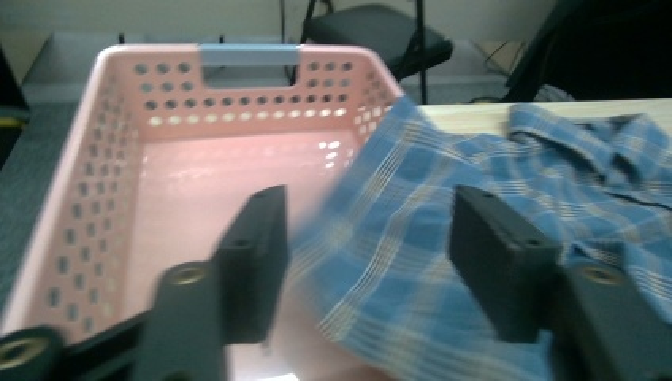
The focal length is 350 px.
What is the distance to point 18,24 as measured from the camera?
45.63 inches

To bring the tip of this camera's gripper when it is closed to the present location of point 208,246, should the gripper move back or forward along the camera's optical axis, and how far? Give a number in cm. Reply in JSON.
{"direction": "forward", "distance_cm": 13.1}

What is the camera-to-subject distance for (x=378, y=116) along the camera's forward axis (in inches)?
11.75

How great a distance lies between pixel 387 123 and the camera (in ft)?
0.85

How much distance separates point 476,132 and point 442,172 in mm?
182

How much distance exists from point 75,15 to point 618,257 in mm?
1577

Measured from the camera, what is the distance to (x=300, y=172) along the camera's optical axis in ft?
1.00

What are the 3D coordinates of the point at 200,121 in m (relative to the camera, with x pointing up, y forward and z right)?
(0.062, 0.308, -0.122)

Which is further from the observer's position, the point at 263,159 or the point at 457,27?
the point at 457,27

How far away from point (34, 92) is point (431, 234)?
166.4 cm

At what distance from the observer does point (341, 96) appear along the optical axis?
1.073 feet

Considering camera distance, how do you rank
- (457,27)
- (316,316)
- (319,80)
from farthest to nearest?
(457,27), (319,80), (316,316)

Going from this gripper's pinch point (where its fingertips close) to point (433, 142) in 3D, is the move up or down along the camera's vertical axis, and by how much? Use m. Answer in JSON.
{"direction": "up", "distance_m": 0.042}

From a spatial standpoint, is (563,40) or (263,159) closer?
(263,159)

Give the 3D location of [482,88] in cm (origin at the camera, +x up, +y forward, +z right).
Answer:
(57.2, 190.9, 81.5)

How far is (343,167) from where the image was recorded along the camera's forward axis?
1.042 feet

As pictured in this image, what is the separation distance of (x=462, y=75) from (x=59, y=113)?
6.130 ft

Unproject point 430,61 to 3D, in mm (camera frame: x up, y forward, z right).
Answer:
(417, 1105, 303)

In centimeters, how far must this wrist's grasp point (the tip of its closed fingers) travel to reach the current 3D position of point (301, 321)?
13.6

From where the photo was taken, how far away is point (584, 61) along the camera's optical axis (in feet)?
4.40

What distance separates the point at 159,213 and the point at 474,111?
36.0cm

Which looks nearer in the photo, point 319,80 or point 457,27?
point 319,80

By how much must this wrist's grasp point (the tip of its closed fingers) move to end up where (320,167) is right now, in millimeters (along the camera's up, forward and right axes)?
(29, 200, -23)

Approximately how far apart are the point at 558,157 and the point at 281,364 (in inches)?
13.34

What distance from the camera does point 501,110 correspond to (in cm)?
43.1

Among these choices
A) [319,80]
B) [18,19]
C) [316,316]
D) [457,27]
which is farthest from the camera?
[457,27]

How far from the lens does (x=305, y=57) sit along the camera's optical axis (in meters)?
0.29
